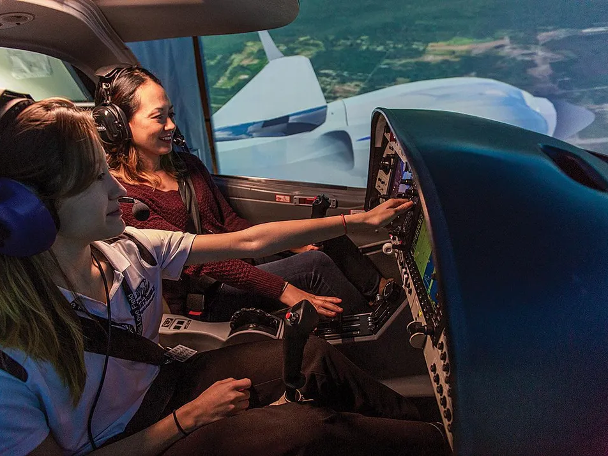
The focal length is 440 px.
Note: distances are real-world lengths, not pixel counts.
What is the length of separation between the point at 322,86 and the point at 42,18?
3.53 metres

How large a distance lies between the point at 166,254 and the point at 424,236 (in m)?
0.65

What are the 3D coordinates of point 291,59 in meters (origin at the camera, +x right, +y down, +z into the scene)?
(-0.13, -1.72, 4.52)

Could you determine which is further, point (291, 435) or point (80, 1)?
point (80, 1)

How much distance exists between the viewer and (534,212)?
0.71m

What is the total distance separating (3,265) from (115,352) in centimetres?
29

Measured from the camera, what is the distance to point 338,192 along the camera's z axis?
214 cm

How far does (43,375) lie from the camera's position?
0.74 m

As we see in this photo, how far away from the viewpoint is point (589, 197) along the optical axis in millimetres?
762

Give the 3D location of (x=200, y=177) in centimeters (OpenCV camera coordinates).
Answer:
(-44, -22, 186)

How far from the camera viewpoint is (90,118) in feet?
2.69

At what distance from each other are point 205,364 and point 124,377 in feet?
0.78

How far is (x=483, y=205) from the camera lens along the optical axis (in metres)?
0.71

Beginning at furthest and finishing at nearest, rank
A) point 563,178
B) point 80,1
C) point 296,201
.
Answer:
point 296,201 > point 80,1 > point 563,178

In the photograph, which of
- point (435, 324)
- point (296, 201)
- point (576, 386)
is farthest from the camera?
point (296, 201)

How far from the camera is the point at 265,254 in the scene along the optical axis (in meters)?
1.23

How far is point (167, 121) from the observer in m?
1.64

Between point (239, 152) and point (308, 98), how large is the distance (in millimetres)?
960

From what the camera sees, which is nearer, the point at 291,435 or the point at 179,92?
the point at 291,435

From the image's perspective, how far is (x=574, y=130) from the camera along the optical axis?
3931 mm

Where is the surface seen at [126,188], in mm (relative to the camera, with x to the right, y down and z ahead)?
(-632, -142, 1556)

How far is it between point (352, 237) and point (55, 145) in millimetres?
1530

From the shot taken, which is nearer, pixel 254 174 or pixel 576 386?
pixel 576 386
